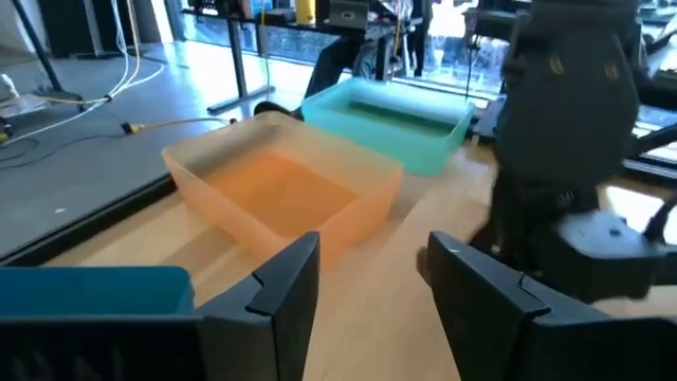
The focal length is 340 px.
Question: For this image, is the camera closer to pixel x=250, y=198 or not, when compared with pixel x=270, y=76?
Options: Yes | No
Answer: Yes

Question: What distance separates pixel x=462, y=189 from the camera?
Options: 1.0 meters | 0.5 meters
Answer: 0.5 meters

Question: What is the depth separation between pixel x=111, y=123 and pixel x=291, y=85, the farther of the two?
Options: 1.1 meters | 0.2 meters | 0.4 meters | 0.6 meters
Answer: 0.6 meters

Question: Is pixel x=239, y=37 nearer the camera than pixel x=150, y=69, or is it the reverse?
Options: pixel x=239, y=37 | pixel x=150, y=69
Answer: pixel x=239, y=37

